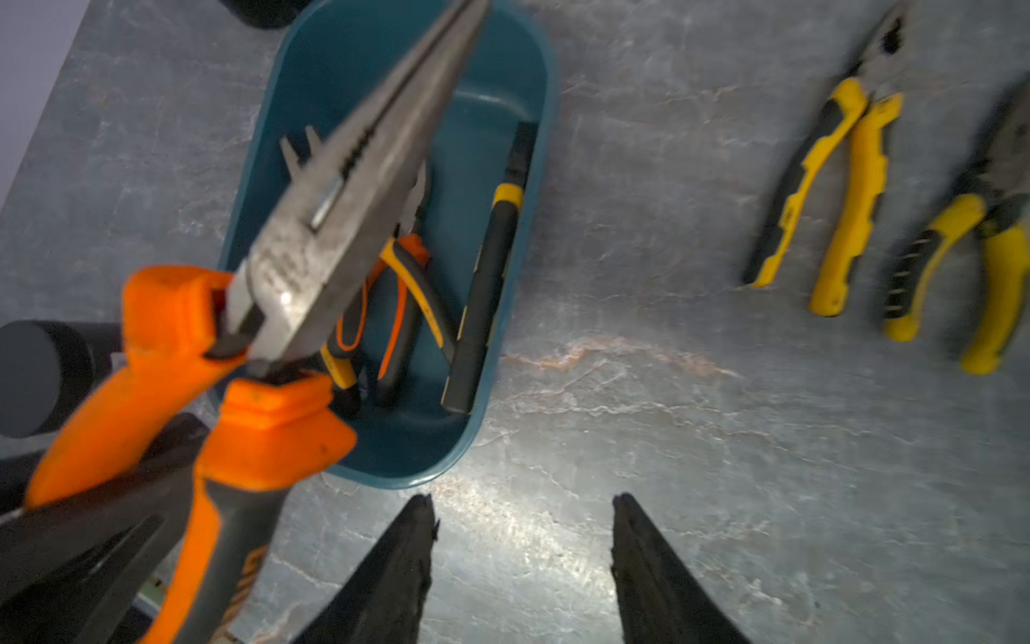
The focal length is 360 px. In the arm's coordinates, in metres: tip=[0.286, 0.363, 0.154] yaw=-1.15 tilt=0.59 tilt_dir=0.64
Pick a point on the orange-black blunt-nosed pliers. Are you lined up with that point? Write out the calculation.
Orange-black blunt-nosed pliers: at (205, 320)
Spot straight below the gripper: (550, 423)
Error right in the picture ≈ -0.060 m
Error up in the picture ≈ 0.045 m
Picture right, in the arm's axes = (cos(yaw), sin(yaw)) = (cos(-1.15), sin(-1.15)) = (0.408, -0.913)
Picture up, in the arm's axes = (-sin(yaw), cos(yaw)) = (0.913, 0.408)
Move = error right · picture right + error up · picture up = -0.060 · (0.408, -0.913) + 0.045 · (0.913, 0.408) = (0.017, 0.073) m
Goal = tip + move = (0.286, 0.363) + (0.017, 0.073) = (0.303, 0.436) m
Length of the move = √(0.017² + 0.073²) = 0.075 m
Lined up (within 0.02 m)? 0.075 ≥ 0.02, so no
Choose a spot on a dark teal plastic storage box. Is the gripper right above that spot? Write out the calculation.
Dark teal plastic storage box: at (348, 38)
Spot straight below the gripper: (550, 423)
Error right in the picture ≈ -0.119 m
Error up in the picture ≈ 0.218 m
Picture right, in the arm's axes = (cos(yaw), sin(yaw)) = (cos(-1.15), sin(-1.15)) = (0.408, -0.913)
Picture up, in the arm's axes = (-sin(yaw), cos(yaw)) = (0.913, 0.408)
Move = error right · picture right + error up · picture up = -0.119 · (0.408, -0.913) + 0.218 · (0.913, 0.408) = (0.150, 0.198) m
Goal = tip + move = (0.286, 0.363) + (0.150, 0.198) = (0.436, 0.561) m
Length of the move = √(0.150² + 0.198²) = 0.248 m
Lined up (within 0.02 m)? 0.248 ≥ 0.02, so no
